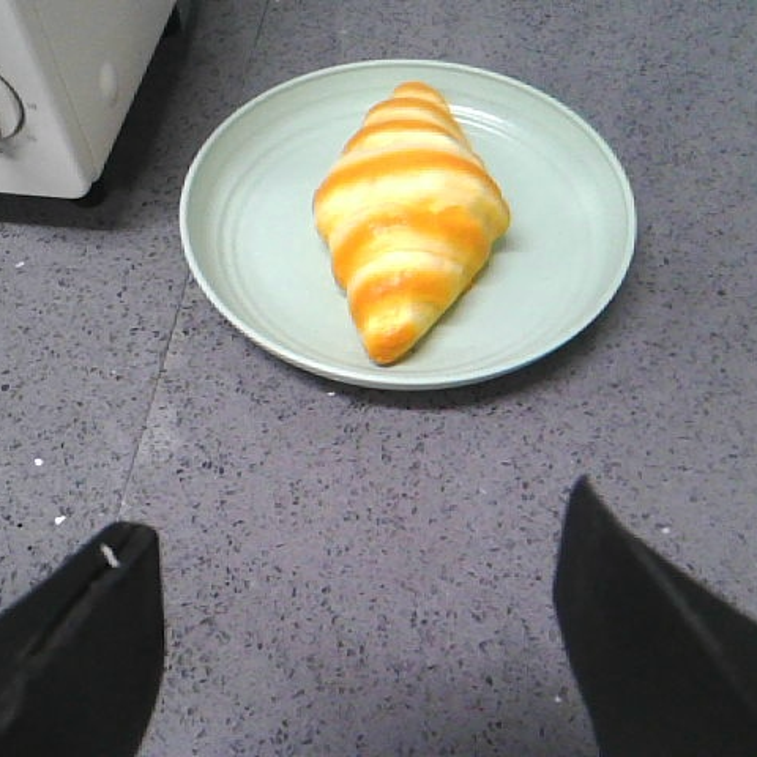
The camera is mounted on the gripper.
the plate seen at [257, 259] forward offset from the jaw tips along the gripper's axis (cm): 24.9
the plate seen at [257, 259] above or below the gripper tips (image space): above
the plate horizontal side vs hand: left
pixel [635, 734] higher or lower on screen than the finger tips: lower
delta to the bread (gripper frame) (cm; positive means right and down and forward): [+2.4, -2.0, +21.6]
